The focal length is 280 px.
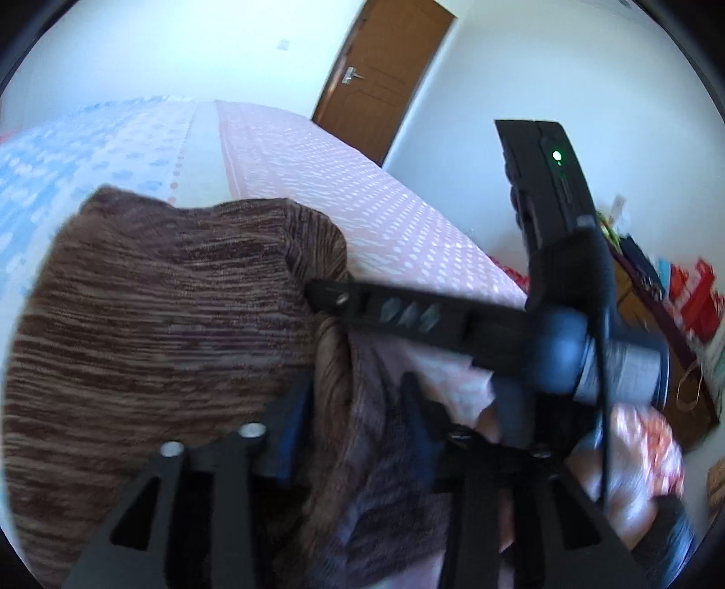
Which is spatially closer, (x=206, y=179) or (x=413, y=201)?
(x=206, y=179)

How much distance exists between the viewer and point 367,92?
5.764 feet

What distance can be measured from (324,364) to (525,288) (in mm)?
1581

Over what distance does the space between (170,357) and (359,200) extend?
32.5cm

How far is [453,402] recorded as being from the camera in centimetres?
16.6

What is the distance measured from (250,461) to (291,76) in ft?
7.432

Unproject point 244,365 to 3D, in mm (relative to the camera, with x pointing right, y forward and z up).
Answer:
(-48, 112, -24)

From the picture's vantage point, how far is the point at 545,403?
6.3cm

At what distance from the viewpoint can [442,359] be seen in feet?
0.633

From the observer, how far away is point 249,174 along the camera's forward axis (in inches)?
12.24

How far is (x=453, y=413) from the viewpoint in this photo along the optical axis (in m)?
0.159

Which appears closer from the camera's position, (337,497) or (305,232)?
(337,497)

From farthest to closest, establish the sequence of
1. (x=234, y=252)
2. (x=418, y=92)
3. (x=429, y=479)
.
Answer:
(x=418, y=92)
(x=234, y=252)
(x=429, y=479)

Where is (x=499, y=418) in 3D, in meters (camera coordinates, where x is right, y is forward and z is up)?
(0.045, 0.073, -0.034)

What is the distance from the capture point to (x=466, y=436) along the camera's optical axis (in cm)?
7.5

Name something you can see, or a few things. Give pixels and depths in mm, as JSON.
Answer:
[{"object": "brown door", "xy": [385, 77], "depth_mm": 1694}, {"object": "brown striped knit garment", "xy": [150, 326], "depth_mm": 98}]

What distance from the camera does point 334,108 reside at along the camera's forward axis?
177.7cm

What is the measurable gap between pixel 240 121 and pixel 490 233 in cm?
176.2
